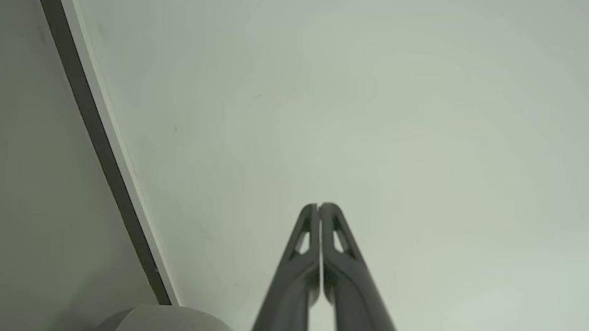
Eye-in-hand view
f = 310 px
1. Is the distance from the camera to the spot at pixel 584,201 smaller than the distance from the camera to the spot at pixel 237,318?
Yep.
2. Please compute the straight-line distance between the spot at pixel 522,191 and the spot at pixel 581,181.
13.0 cm.
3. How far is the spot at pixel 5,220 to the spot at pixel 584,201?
117.5 cm.
